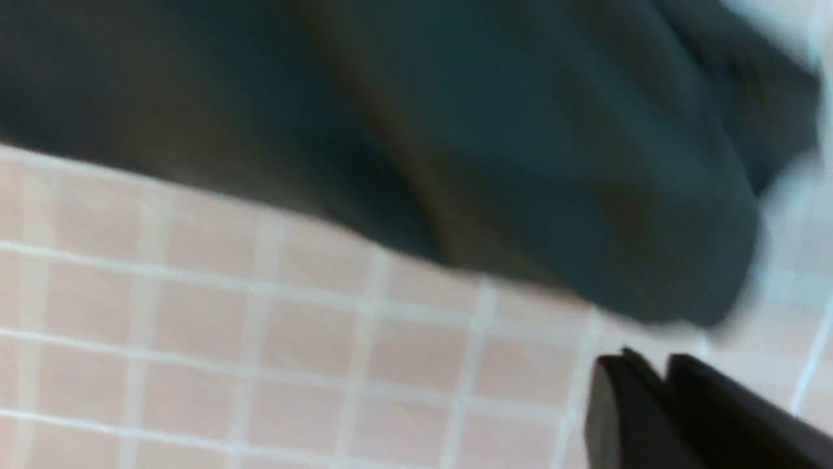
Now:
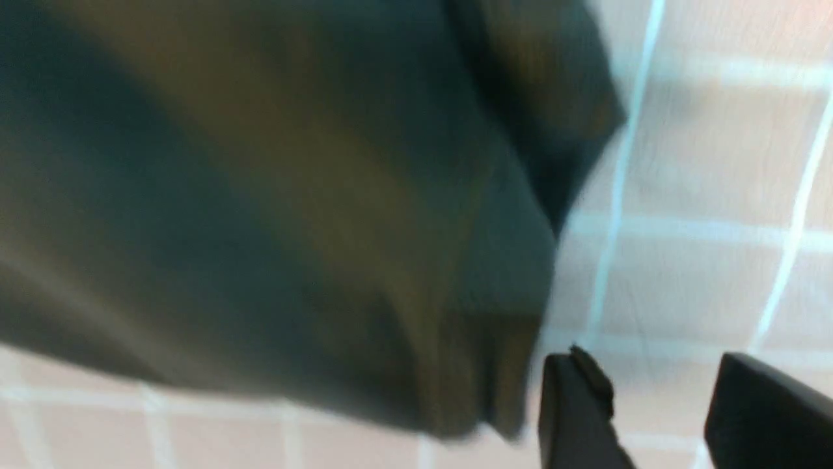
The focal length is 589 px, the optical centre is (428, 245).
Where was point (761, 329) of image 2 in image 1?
out of view
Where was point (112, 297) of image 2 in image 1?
out of view
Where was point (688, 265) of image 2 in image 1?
out of view
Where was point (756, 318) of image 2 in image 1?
out of view
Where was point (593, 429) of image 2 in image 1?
on the gripper
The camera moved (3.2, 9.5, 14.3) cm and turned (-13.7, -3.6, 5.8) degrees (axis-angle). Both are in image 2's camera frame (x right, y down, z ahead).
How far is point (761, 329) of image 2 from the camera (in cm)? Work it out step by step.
Same point in image 1: out of view, so can't triangulate
Depth by eye ≈ 18.6 cm
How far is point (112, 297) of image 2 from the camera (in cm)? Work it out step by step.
Same point in image 1: out of view, so can't triangulate
Depth by eye ≈ 18.0 cm
